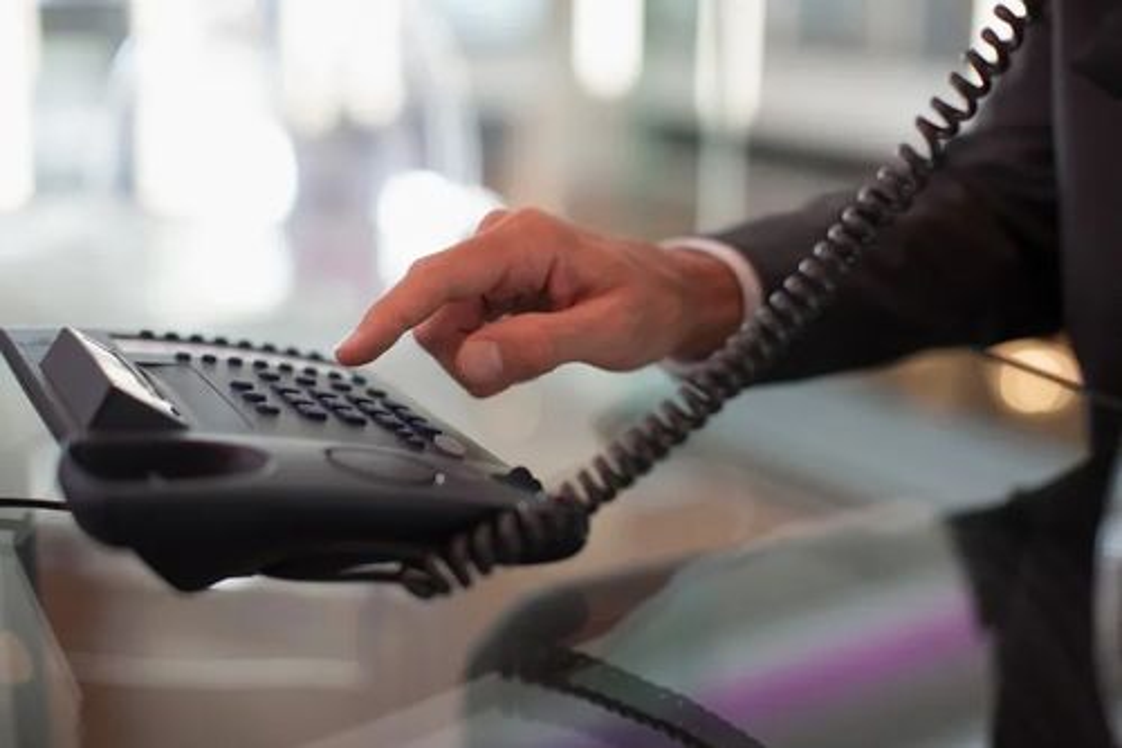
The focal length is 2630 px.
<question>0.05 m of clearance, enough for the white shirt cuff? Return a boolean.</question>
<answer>False</answer>
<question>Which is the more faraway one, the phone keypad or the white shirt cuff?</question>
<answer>The white shirt cuff.</answer>
